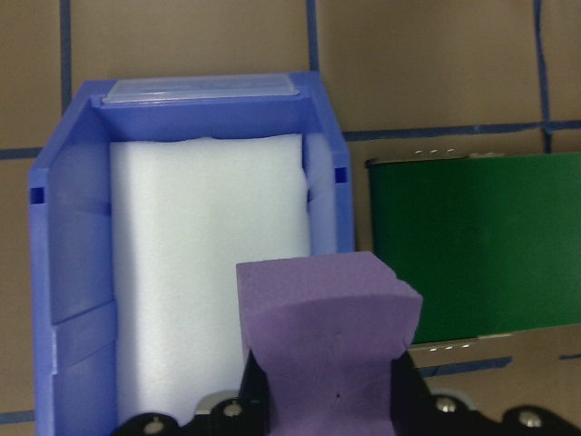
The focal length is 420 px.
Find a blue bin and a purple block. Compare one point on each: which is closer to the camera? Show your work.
Blue bin: at (227, 106), depth ~ 35.0 cm
Purple block: at (328, 322), depth ~ 13.5 cm
Depths: 13.5 < 35.0
Answer: purple block
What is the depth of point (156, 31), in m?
0.411
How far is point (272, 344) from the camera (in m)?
0.134
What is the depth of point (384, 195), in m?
0.350
